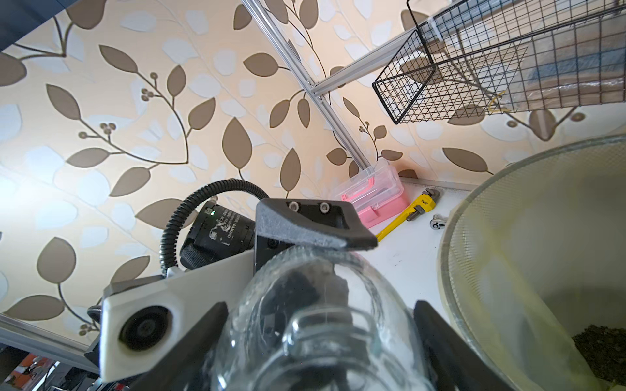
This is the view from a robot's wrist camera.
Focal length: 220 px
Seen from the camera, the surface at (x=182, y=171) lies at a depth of 27.4in.
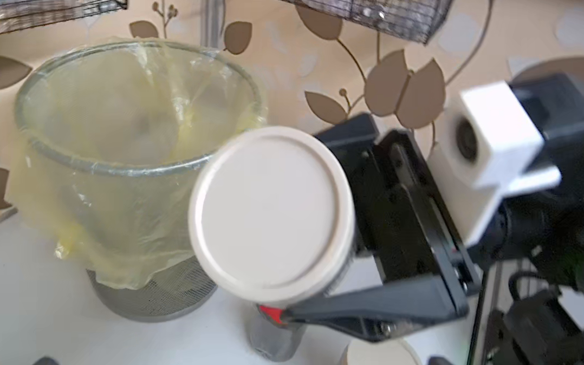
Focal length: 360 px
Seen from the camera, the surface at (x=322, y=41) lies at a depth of 30.4in.
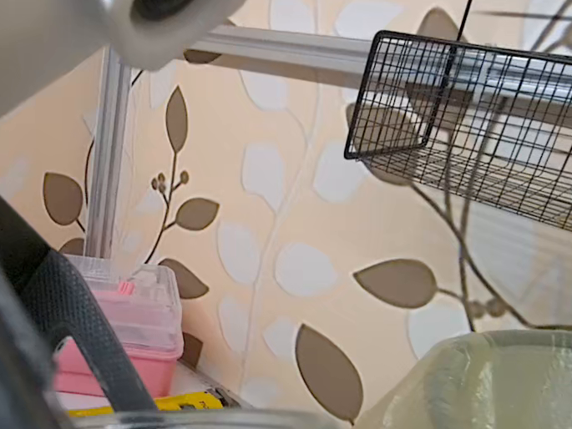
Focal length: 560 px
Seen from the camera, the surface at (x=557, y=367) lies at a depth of 15.0in.
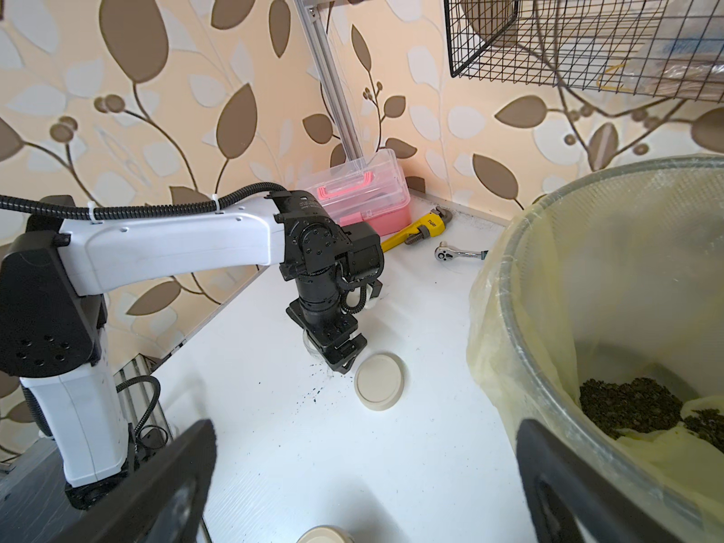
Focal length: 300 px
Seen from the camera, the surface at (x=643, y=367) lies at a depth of 15.2in.
